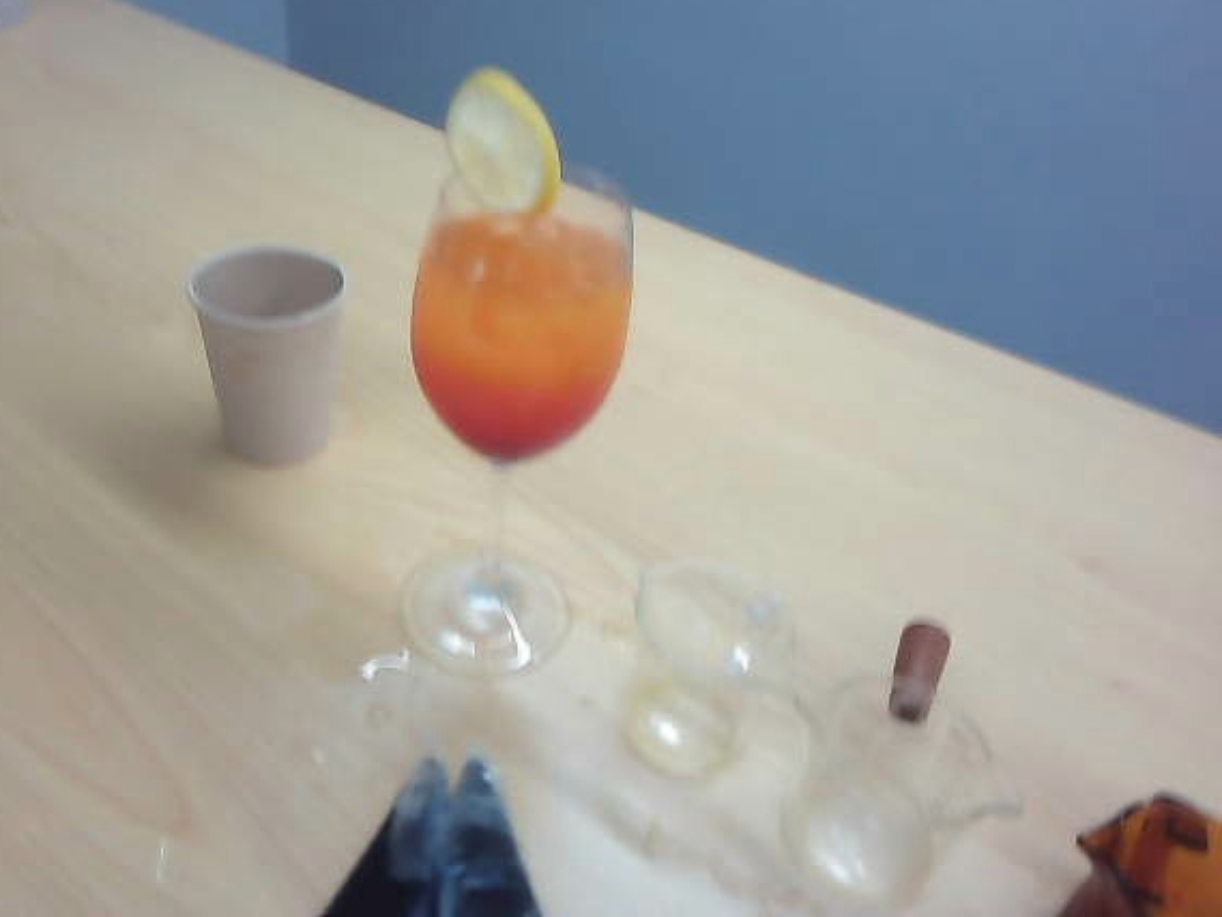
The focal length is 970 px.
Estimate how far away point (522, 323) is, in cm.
31.1
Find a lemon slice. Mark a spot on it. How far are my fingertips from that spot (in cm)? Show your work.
Where the fingertips would meet: pixel (455, 778), depth ≈ 9.6 cm
Lemon slice: pixel (503, 149), depth ≈ 33.6 cm
Ahead = object depth − fingertip depth = 33.6 − 9.6 = 24.0 cm
Right of the fingertips ≈ -0.6 cm
Down from the fingertips ≈ -12.3 cm
Distance = √(ahead² + right² + down²) = √(24.0² + (-0.6)² + (-12.3)²) = 27.0 cm
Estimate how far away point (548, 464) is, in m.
0.53
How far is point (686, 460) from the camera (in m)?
0.54
